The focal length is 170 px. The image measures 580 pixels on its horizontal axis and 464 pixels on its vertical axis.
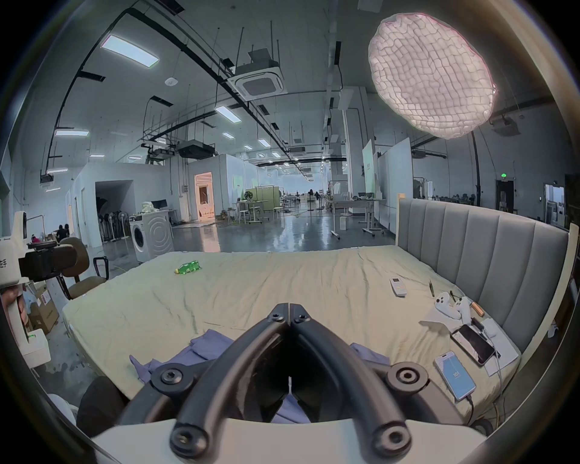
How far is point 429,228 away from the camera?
72.2 centimetres

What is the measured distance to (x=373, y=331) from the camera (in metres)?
0.424

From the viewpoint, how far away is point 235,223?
6.002 m

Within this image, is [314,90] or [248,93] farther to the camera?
[314,90]

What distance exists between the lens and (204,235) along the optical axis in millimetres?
4647

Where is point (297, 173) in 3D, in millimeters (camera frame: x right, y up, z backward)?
(321, 2613, -7394)

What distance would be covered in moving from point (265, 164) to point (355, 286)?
7553 millimetres

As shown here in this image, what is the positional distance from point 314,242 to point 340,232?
2.727 feet

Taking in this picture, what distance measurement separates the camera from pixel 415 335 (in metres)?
0.357

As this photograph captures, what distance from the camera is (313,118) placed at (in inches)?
270.50

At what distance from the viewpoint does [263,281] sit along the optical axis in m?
0.805

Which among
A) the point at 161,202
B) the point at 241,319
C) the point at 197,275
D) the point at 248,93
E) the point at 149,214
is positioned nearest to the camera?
the point at 241,319

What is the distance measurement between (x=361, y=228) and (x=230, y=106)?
507.0 cm

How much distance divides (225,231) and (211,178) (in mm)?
3724

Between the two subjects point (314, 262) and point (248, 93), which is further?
point (248, 93)

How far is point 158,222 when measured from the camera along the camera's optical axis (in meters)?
2.354

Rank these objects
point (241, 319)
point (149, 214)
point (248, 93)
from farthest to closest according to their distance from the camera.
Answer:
point (248, 93) → point (149, 214) → point (241, 319)

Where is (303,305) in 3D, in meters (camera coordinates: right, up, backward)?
(0.051, -0.274, -0.603)

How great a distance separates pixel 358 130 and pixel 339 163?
1850mm

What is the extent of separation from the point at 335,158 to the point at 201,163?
6.141m

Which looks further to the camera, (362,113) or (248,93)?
(362,113)

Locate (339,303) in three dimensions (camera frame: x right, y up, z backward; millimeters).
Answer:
(185, -268, -594)

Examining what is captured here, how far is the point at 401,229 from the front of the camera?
104.7 centimetres
